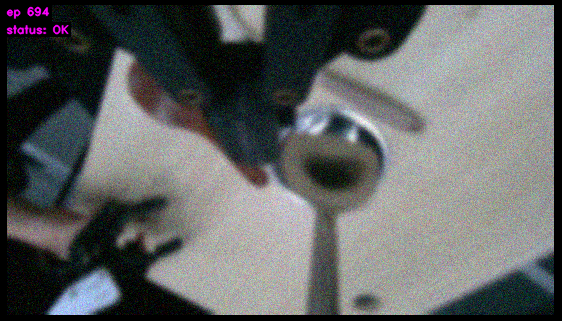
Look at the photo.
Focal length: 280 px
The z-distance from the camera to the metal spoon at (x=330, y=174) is twenty-two centimetres.
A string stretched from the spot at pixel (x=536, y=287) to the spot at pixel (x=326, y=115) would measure one hundred sixty-two centimetres.
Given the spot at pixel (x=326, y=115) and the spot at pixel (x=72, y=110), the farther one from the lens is the spot at pixel (x=72, y=110).
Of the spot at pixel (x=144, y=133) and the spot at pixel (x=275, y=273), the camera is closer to the spot at pixel (x=144, y=133).
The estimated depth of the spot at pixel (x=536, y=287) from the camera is one hundred twenty-nine centimetres.
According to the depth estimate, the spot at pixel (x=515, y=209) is thirty-five centimetres from the camera.
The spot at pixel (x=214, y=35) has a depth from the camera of eight centimetres.
